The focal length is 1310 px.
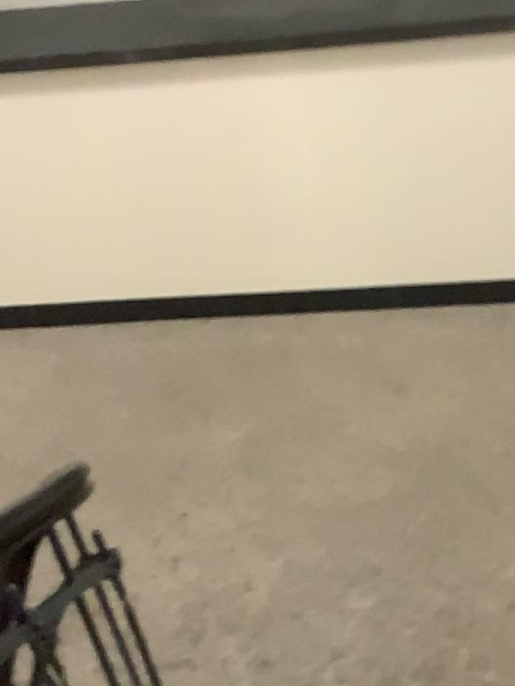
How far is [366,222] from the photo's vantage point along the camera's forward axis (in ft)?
13.5

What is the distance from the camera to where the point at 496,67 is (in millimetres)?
3721

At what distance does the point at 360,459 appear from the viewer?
11.9 feet

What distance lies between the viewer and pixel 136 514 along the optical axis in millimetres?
3622

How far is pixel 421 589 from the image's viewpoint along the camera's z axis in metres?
3.20

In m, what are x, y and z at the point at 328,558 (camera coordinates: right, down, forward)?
(0.18, 0.55, 3.35)

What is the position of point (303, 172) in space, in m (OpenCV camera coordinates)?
(0.14, -0.53, 4.06)

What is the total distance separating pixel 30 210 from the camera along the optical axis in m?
4.35

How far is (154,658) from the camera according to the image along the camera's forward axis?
3.22 metres

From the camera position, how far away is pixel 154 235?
14.2ft

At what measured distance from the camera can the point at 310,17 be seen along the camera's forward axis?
378cm
